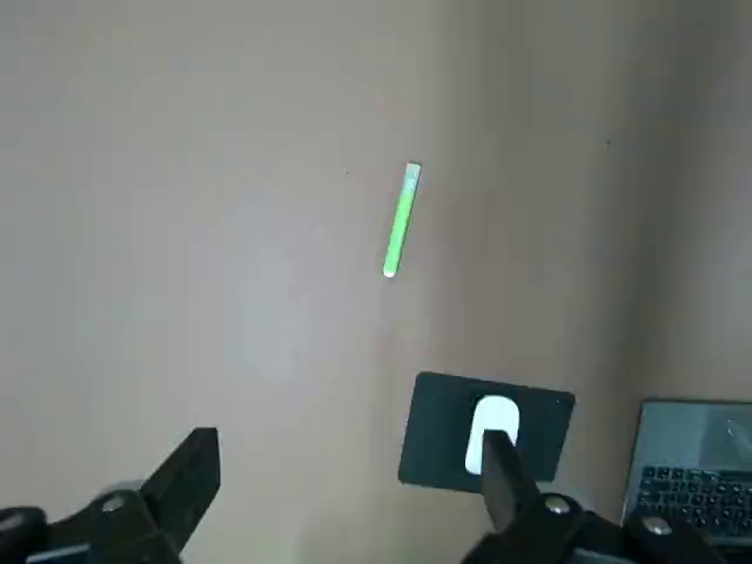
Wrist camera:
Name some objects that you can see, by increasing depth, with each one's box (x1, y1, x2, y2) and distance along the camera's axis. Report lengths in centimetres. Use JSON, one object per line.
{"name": "green marker", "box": [383, 162, 421, 277], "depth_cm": 52.5}
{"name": "laptop", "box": [622, 400, 752, 550], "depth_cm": 59.5}
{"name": "black mouse pad", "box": [398, 372, 575, 492], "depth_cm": 59.6}

